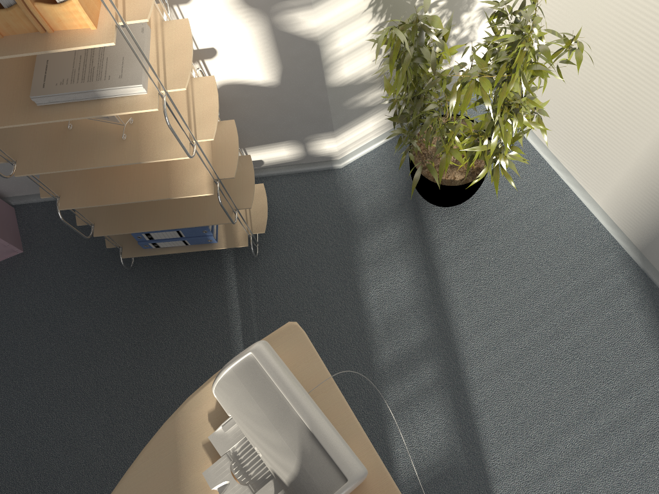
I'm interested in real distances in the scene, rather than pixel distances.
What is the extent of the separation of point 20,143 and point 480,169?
1618 millimetres

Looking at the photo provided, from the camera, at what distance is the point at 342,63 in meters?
2.05

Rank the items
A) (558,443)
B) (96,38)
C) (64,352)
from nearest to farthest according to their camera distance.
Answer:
(96,38)
(558,443)
(64,352)

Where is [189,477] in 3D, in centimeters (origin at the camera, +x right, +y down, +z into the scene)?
(-37, 62, 152)

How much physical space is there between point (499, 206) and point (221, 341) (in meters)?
1.33

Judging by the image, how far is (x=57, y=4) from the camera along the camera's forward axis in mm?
1205

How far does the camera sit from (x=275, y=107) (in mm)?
2214

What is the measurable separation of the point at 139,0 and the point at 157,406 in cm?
162

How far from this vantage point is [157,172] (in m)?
1.99

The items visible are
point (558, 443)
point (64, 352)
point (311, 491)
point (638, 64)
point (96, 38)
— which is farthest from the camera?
point (64, 352)

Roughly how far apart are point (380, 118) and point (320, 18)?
0.77m

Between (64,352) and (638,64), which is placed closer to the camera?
(638,64)

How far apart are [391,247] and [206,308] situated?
839 millimetres

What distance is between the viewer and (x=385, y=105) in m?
2.45

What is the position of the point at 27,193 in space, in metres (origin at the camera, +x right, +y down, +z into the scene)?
(-1.43, -0.25, 2.71)

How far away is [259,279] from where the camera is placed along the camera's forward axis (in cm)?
248

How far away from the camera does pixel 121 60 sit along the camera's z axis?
1.50 meters

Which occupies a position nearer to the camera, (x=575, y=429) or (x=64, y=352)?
(x=575, y=429)

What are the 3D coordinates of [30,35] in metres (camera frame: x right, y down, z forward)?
(-0.67, -0.47, 1.27)

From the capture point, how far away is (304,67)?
2005 mm

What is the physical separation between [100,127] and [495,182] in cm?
132

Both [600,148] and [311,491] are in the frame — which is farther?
[600,148]

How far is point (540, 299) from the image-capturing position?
7.63ft
